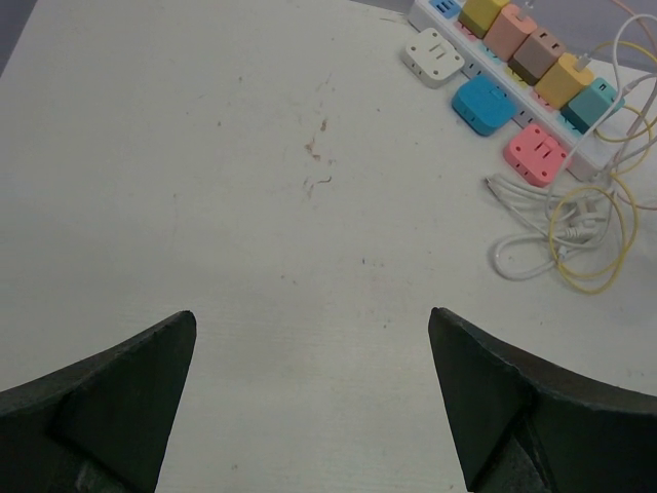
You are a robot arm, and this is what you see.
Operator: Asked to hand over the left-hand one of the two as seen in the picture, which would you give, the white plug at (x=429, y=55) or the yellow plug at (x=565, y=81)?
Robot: the white plug
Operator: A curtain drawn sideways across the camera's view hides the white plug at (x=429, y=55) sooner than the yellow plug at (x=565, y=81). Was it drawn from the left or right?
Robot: left
